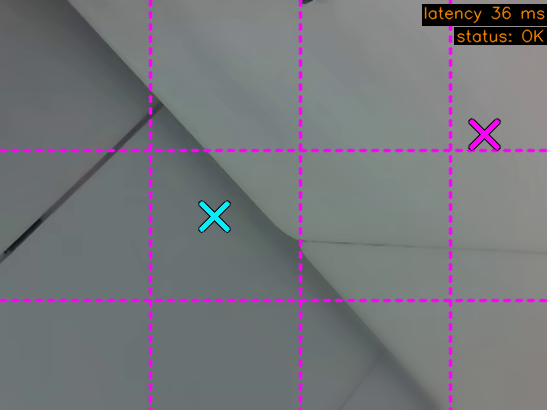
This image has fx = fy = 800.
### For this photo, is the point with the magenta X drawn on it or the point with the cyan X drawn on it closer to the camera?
point with the magenta X drawn on it

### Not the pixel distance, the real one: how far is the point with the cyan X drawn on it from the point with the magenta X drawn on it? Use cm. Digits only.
44.6

